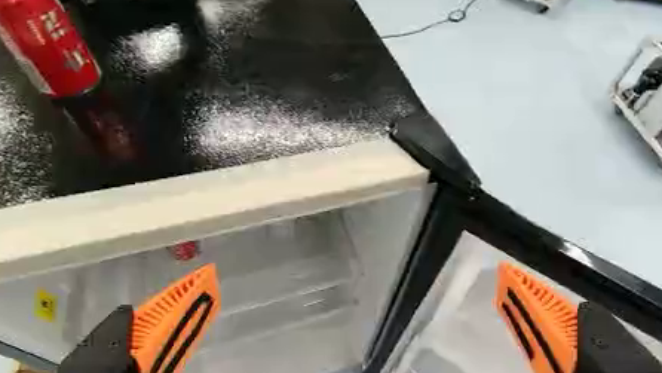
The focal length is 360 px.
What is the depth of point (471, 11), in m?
2.255
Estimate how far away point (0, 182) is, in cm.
29.1
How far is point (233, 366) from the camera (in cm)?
81.7
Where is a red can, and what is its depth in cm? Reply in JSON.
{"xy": [28, 17], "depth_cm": 28.5}
